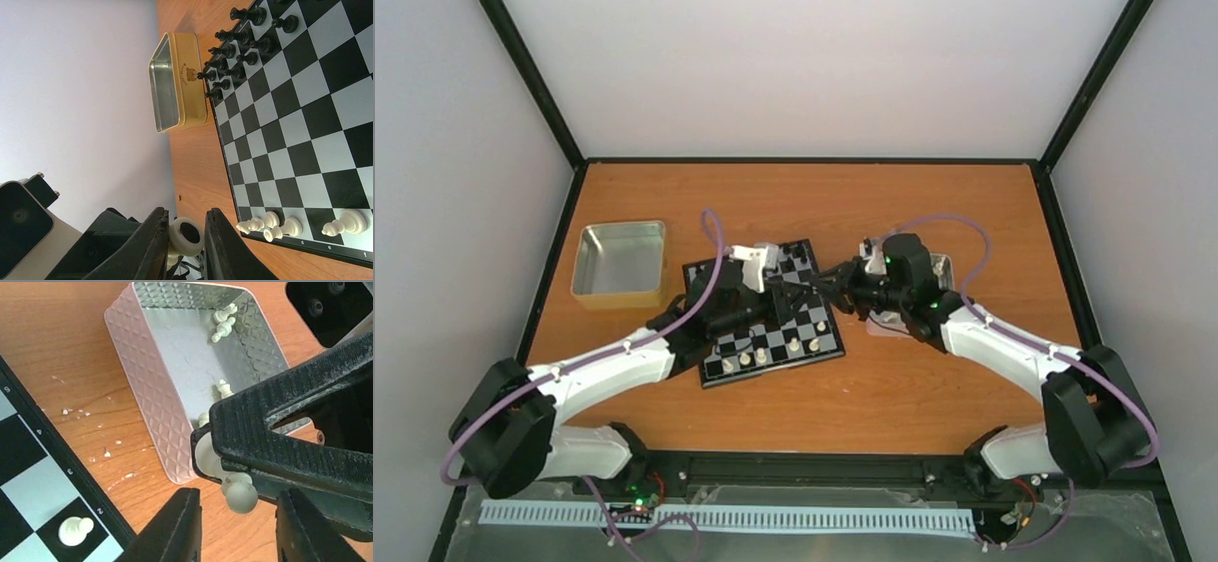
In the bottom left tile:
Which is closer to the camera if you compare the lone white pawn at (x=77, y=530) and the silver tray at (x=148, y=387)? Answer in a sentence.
For the lone white pawn at (x=77, y=530) versus the silver tray at (x=148, y=387), closer to the camera is the lone white pawn.
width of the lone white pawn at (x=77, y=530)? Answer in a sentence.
The lone white pawn at (x=77, y=530) is roughly 1.7 cm across.
